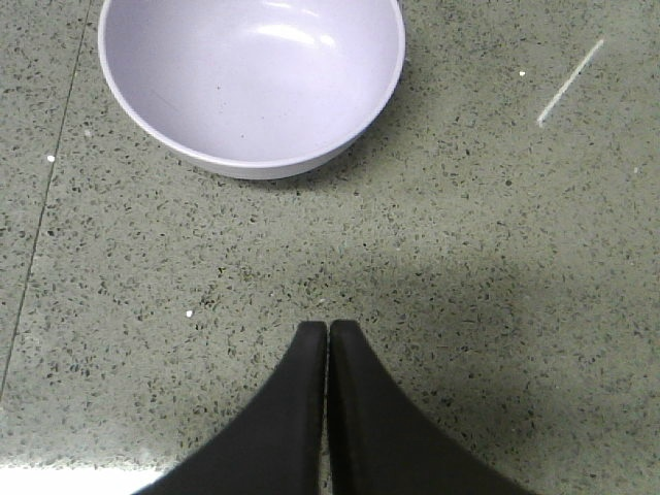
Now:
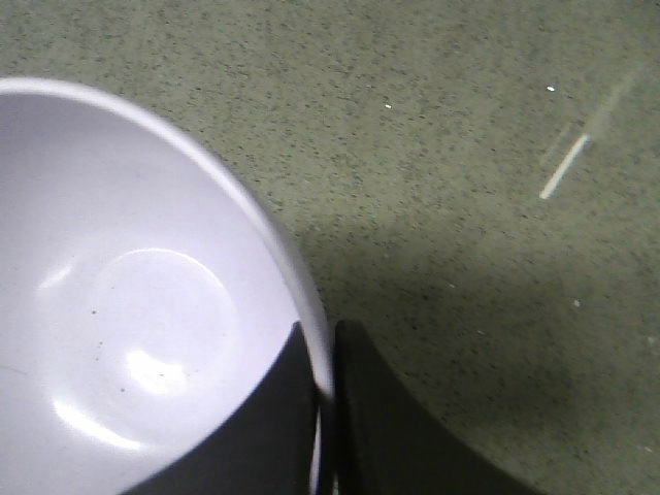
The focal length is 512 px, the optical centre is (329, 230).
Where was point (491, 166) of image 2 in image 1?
[544, 16]
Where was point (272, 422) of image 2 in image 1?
on the gripper
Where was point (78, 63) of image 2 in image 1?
out of view
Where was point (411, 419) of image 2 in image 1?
on the gripper
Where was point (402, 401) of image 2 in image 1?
on the gripper
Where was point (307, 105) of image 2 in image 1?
out of view
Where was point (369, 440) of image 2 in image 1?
on the gripper
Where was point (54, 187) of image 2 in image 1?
out of view
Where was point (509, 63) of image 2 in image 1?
out of view
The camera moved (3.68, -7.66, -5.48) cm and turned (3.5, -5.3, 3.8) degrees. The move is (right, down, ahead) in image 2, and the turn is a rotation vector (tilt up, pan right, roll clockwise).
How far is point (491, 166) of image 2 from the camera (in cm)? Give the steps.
Same point in image 1: (544, 16)
Lens distortion: small
Without the rotation = (544, 16) rotated by (-3.5, 5.3, -3.8) degrees = (582, 28)
Disparity in y = 28 − 166 = -138 px
Pixels from centre = 28 − 230 = -202 px
Depth = (focal length × move down − pixels from centre × move ahead) / disparity = (512 × (-7.66) − (-202) × (-5.48)) / (-138) = (-3921.92 − 1106.96) / (-138) = -5028.88 / (-138) = 36.4 cm
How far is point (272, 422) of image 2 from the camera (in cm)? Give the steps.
Same point in image 1: it moves with the camera, so can't triangulate
Estimated depth ≈ 7.6 cm
